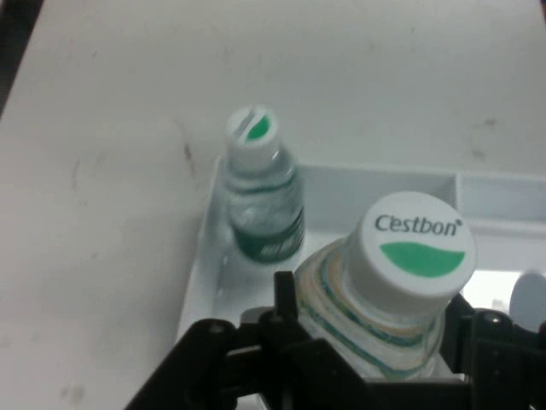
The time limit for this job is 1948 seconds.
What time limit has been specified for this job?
The time limit for this job is 1948 seconds.
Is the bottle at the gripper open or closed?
Closed
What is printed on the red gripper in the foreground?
The gripper is black, not red.
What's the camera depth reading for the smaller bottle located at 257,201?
339 mm
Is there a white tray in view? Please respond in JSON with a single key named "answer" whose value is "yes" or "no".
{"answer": "yes"}
